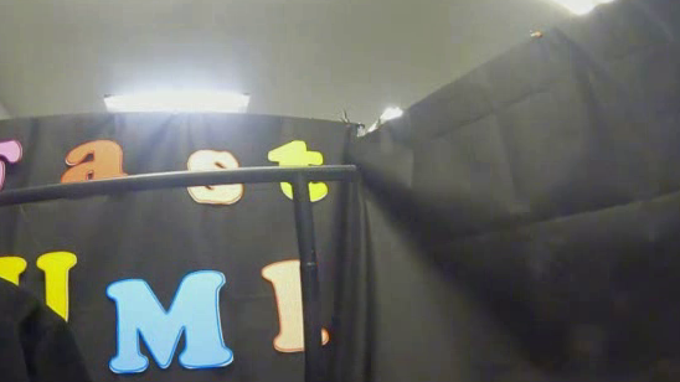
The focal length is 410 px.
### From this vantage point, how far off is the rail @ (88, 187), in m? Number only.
0.333

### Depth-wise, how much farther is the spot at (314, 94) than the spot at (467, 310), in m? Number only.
2.273

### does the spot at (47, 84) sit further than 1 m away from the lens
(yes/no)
yes

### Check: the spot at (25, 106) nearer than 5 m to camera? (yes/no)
yes

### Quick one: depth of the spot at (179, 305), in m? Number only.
0.976

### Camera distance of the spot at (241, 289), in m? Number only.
1.062

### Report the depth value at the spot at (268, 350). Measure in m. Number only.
0.993

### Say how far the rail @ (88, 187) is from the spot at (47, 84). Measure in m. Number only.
2.783

